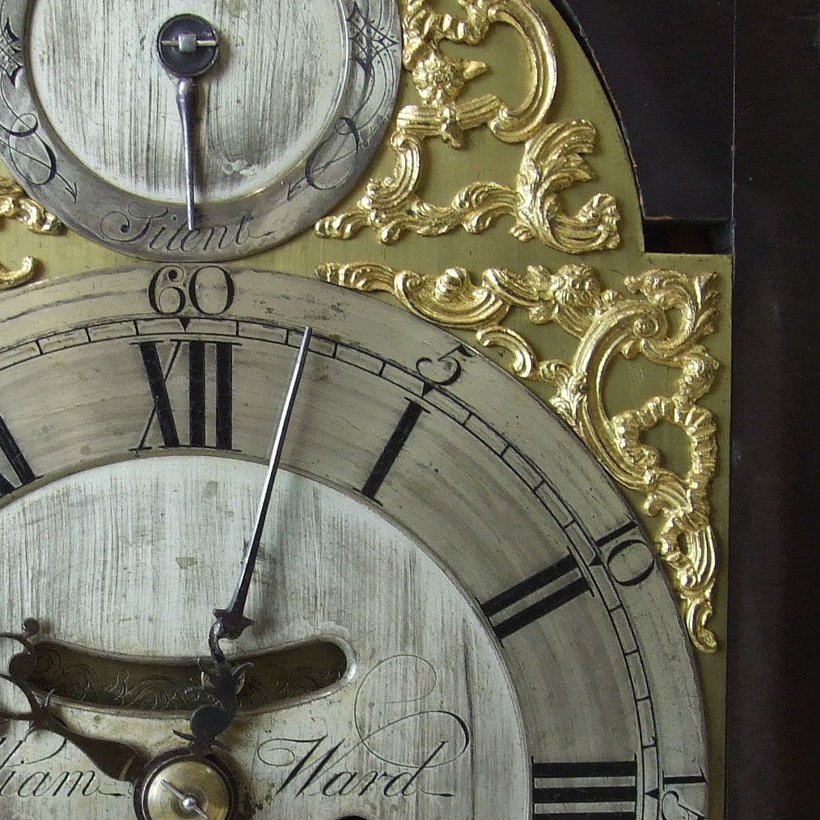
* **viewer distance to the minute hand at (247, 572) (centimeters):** 38
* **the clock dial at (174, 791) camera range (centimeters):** 38
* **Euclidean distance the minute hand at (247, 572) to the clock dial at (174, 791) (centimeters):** 4
